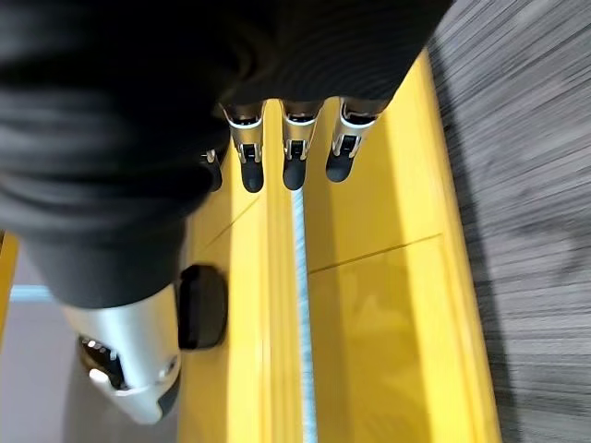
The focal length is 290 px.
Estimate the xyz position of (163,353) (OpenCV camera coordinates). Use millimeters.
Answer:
(-51, 51, 127)

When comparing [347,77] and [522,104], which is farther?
[522,104]

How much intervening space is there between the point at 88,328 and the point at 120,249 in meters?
0.04

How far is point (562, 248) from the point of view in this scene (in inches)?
16.55

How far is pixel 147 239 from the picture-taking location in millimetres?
81

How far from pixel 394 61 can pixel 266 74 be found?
0.099 ft

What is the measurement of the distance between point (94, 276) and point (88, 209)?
30 millimetres

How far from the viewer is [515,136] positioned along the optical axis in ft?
1.59

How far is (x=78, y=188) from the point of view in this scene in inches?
2.48

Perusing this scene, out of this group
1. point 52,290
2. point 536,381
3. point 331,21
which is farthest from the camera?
point 536,381

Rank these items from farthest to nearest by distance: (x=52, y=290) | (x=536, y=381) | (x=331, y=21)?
(x=536, y=381), (x=52, y=290), (x=331, y=21)

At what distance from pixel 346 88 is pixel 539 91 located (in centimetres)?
58.7

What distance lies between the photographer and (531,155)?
1.521 ft

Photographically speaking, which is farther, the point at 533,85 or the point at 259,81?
the point at 533,85

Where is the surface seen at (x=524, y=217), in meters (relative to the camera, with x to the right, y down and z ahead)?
(0.383, -0.029, 0.463)

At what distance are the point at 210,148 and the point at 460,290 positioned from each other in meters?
0.47

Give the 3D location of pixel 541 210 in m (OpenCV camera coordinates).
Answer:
(0.397, -0.038, 0.446)

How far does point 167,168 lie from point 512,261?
1.862 ft

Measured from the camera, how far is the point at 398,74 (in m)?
0.07

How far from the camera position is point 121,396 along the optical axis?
153 mm

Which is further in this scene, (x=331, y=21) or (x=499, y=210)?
(x=499, y=210)

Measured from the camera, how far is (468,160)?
541mm

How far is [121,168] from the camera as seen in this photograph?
63 mm
